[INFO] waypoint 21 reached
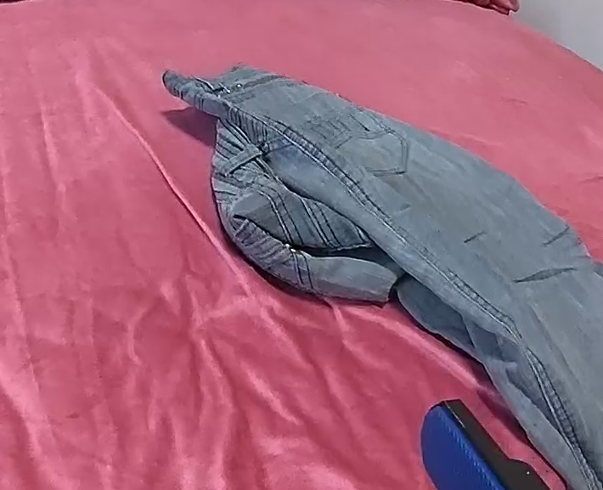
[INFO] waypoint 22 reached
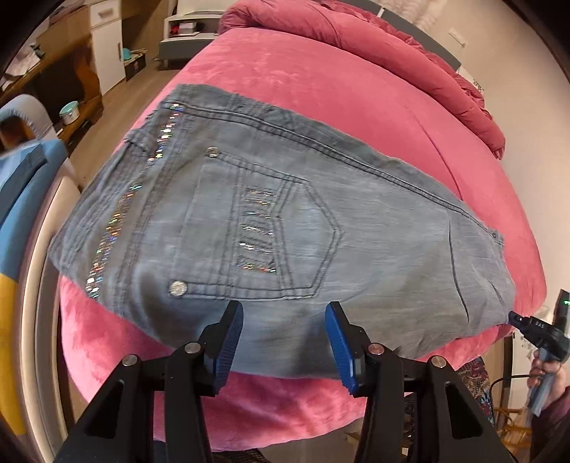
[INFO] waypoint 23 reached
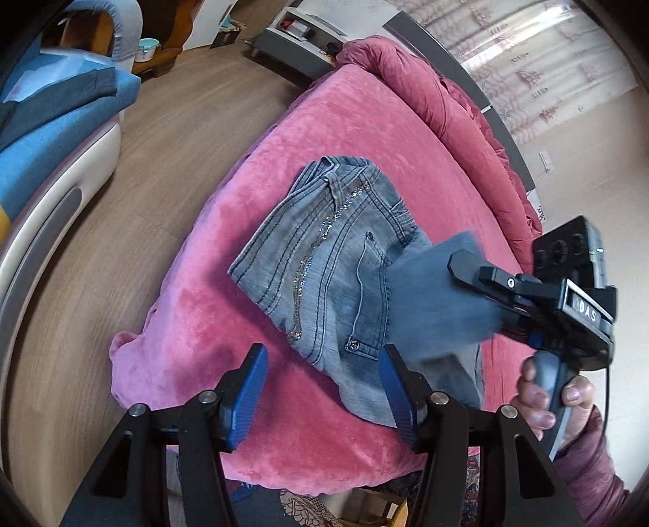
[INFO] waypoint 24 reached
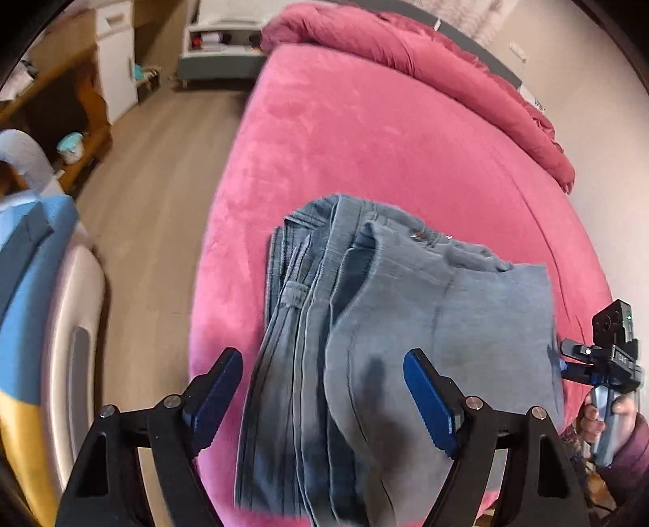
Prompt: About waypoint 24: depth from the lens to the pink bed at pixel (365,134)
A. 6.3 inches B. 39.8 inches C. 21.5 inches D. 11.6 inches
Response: D

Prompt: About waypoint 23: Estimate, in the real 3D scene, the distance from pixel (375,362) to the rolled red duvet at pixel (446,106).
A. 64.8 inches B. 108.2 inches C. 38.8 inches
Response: C

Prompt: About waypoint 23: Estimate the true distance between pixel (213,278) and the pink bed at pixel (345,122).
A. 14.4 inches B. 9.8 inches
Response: A

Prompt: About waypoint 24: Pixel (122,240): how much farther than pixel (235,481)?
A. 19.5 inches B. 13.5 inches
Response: A

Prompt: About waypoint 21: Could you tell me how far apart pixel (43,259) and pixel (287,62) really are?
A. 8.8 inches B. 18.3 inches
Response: B

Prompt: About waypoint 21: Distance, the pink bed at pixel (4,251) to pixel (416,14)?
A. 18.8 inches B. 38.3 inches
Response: B

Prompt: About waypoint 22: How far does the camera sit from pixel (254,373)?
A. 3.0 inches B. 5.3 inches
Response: B

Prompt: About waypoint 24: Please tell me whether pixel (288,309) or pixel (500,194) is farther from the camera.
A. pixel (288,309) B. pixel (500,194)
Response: B

